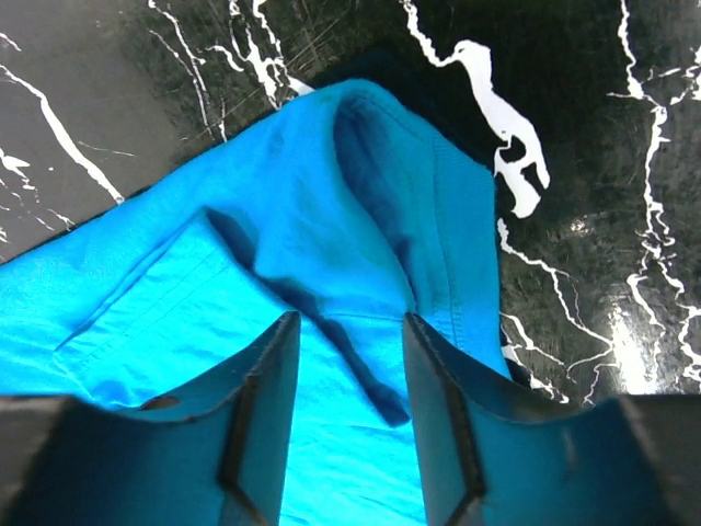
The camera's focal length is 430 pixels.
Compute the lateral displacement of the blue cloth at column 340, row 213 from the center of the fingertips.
0.3cm left
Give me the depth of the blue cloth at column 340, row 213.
13.3cm
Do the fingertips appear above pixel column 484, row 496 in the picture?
yes
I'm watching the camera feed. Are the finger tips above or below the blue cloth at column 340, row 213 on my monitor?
below
